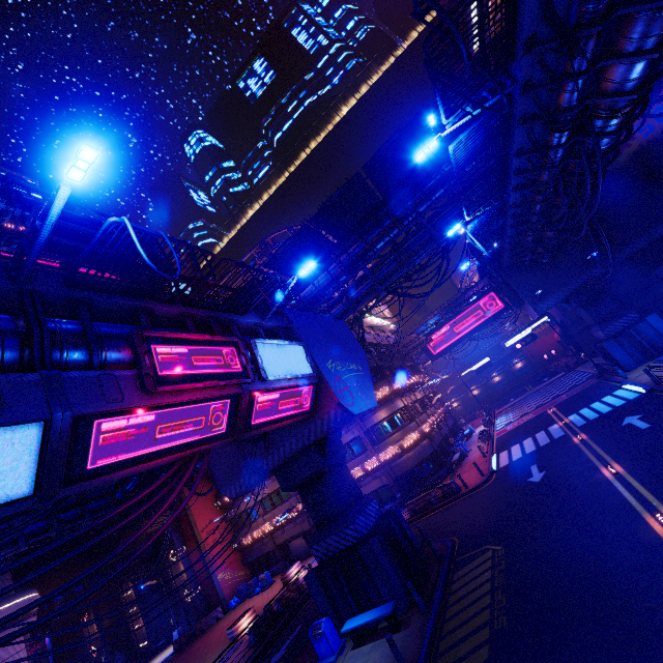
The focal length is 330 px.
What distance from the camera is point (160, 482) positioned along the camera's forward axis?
8.02m

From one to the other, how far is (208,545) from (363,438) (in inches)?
783

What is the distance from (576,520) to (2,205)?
2553 centimetres

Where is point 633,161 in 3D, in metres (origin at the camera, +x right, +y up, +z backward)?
(24.91, 14.06, -27.34)

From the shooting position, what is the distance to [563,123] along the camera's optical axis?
1012 cm

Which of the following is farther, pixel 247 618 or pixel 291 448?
pixel 247 618

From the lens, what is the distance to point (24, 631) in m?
5.06

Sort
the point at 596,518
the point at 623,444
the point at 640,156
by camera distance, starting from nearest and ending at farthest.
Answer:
1. the point at 596,518
2. the point at 623,444
3. the point at 640,156

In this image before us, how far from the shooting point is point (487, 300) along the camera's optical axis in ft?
159

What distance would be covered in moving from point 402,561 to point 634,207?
3004 centimetres

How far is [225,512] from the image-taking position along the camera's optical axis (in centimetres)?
3738

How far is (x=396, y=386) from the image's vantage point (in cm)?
3172

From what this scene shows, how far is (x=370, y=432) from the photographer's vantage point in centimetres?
3058

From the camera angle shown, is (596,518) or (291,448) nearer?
(596,518)

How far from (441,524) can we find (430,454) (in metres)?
10.3

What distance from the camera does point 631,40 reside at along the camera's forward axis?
8.46m

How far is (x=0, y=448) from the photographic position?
17.8 ft

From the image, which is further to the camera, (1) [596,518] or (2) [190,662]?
(2) [190,662]

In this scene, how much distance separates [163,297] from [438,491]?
84.0ft

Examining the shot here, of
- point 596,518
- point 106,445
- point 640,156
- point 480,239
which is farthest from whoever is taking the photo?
point 640,156

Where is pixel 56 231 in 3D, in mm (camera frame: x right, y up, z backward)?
(-13249, 4816, -15969)

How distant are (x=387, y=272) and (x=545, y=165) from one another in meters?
11.5

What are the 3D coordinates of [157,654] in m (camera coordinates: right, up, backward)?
(-17.01, -31.64, -32.50)
